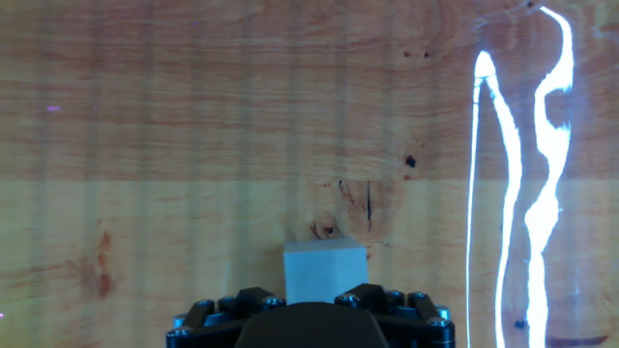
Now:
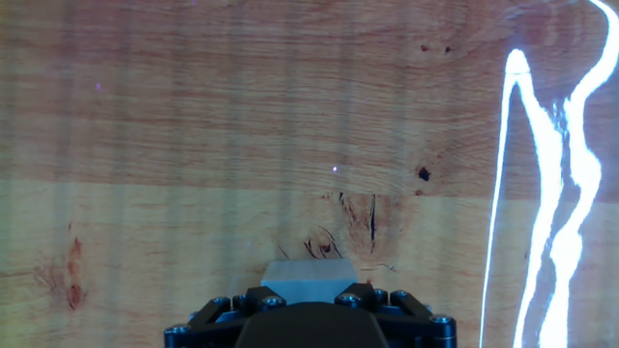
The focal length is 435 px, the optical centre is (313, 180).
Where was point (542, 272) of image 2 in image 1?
[514, 241]
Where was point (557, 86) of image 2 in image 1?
[520, 83]
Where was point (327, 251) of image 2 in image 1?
[330, 232]
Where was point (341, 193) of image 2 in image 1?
[341, 181]
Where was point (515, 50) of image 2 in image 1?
[482, 54]
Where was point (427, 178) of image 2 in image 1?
[413, 165]
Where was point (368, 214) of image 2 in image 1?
[365, 198]
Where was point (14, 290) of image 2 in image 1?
[48, 281]
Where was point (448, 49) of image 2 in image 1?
[426, 55]
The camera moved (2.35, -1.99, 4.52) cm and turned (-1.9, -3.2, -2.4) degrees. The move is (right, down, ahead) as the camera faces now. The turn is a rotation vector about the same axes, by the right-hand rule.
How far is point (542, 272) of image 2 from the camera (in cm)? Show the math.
Same point in image 1: (514, 241)
Lens distortion: small
Without the rotation = (514, 241) rotated by (1.9, 3.2, 2.4) degrees = (541, 237)
Disparity in y = 237 - 272 = -35 px
Pixels from centre = 237 - 180 = 57 px
Depth = (focal length * move down - pixels from centre * move ahead) / disparity = (435 * (-1.99) - 57 * 4.52) / (-35) = (-865.65 - 257.64) / (-35) = -1123.29 / (-35) = 32.1 cm
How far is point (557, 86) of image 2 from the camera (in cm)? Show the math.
Same point in image 1: (520, 83)
Lens distortion: small
Without the rotation = (520, 83) rotated by (1.9, 3.2, 2.4) degrees = (557, 74)
Disparity in y = 74 - 86 = -12 px
Pixels from centre = 74 - 180 = -106 px
Depth = (focal length * move down - pixels from centre * move ahead) / disparity = (435 * (-1.99) - (-106) * 4.52) / (-12) = (-865.65 - (-479.12)) / (-12) = -386.53 / (-12) = 32.2 cm
